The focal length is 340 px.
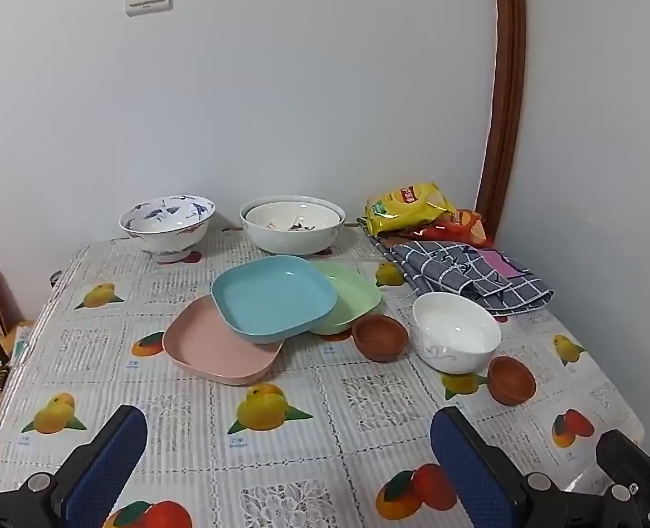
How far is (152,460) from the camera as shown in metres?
0.25

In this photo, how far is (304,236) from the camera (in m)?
0.57

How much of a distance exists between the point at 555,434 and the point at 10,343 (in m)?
1.06

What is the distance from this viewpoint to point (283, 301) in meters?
0.44

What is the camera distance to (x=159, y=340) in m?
0.40

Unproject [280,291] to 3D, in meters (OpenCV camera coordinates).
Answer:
(-0.058, 0.036, 0.447)

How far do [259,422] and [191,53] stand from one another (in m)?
0.64

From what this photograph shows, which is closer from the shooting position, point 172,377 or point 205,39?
point 172,377

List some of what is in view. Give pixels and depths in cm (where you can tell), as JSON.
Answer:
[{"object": "checked cloth", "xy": [468, 272]}, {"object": "blue-patterned bowl", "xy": [167, 221], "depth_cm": 63.6}, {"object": "pink plate", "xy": [211, 356], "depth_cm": 38.2}, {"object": "table", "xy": [294, 481], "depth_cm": 25.9}, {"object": "large white bowl", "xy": [291, 225]}, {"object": "blue plate", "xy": [274, 296], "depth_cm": 44.3}]

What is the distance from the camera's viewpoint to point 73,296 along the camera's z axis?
0.46 m

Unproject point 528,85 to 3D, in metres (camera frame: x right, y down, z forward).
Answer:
(0.507, -0.456, 0.654)

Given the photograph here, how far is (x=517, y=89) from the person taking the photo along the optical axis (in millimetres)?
677

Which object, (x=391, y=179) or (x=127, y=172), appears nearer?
(x=127, y=172)

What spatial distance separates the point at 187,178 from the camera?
649 millimetres

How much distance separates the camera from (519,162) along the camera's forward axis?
744mm

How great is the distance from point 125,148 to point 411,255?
0.58 m

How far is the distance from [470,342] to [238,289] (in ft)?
1.05

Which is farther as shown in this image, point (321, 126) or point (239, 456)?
point (321, 126)
